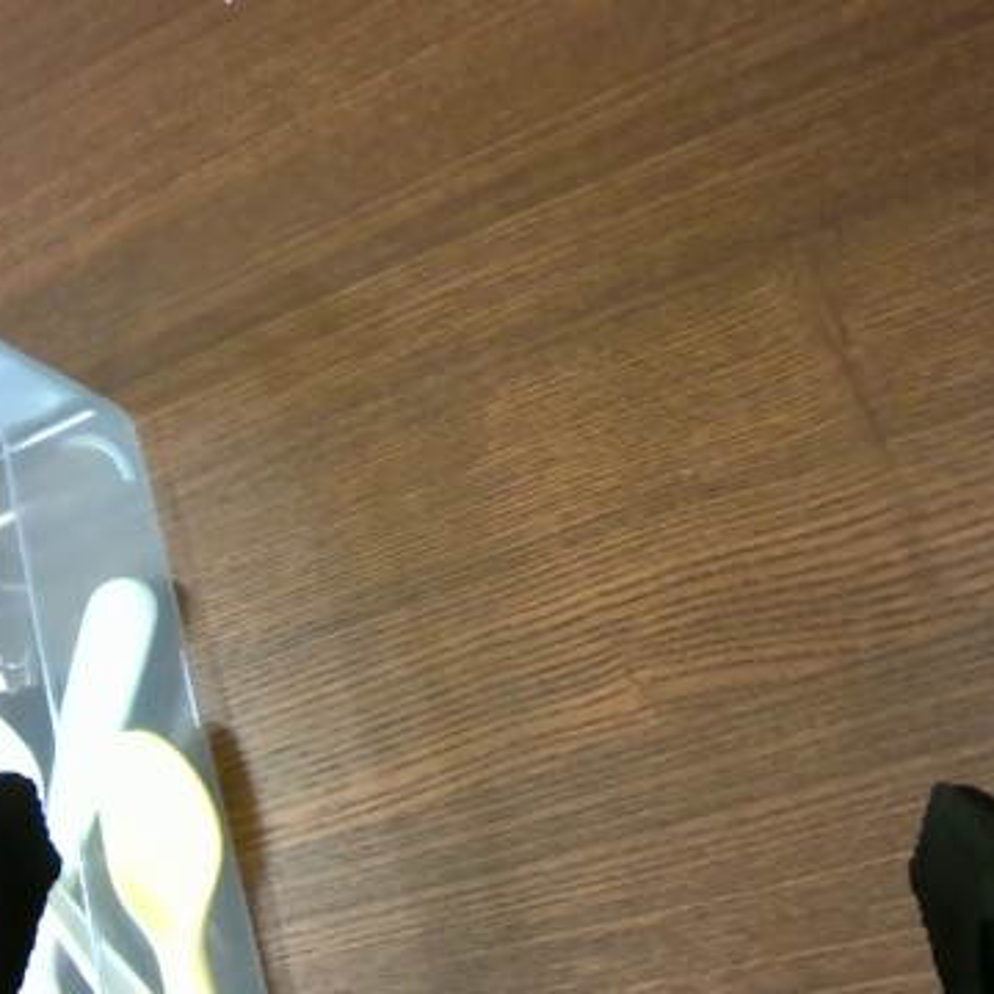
1. Suppose you drive the end effector forward by 9.9 inches. Would you still come up short of the pale yellow utensil? Reply YES or NO.
NO
2. Check whether the pale yellow utensil lies right of the TCP. Reply YES or NO.
NO
